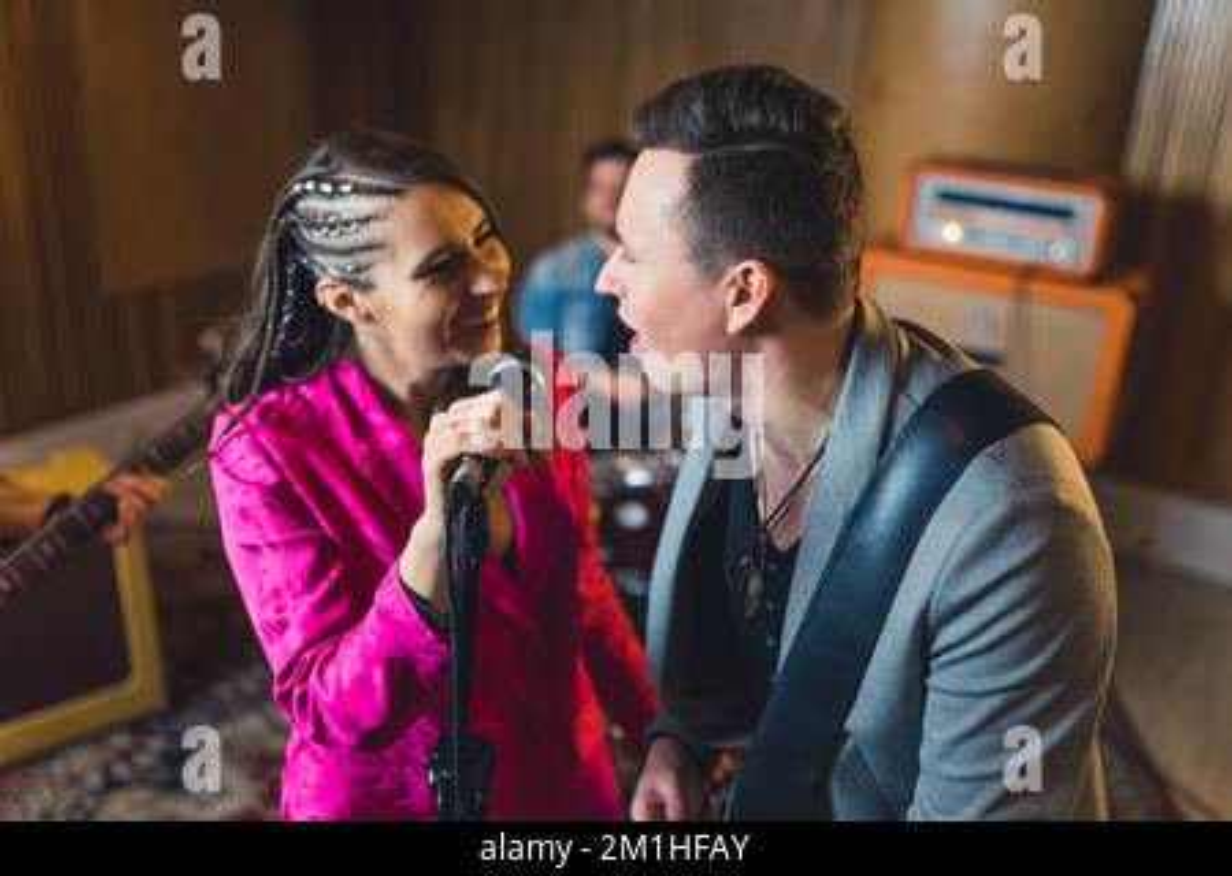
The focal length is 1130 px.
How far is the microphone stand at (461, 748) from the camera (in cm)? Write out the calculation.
Edges: (480, 488), (459, 820)
Physical size parallel to the image plane ≈ 29.8 cm
Size in the image = √((480 − 459)² + (820 − 488)²) = 333 px
Depth = focal length × physical size ÷ size in the image = 1130 × 29.8 ÷ 333 = 101.1 cm
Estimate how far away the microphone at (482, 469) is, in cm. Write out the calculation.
Edges: (528, 356), (448, 517)
Physical size parallel to the image plane ≈ 15.7 cm
Size in the image = √((528 − 448)² + (517 − 356)²) = 180 px
Depth = focal length × physical size ÷ size in the image = 1130 × 15.7 ÷ 180 = 98.6 cm
